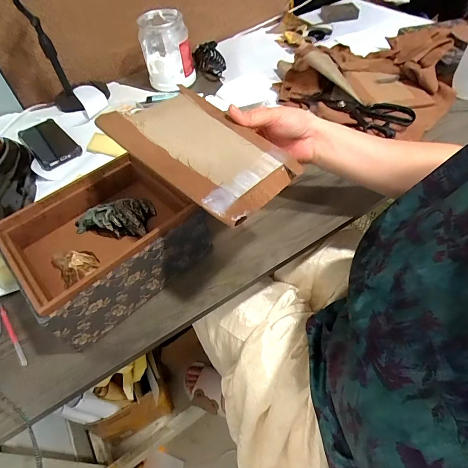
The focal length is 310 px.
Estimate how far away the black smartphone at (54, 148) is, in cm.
65.4
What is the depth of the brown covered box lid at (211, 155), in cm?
35.3
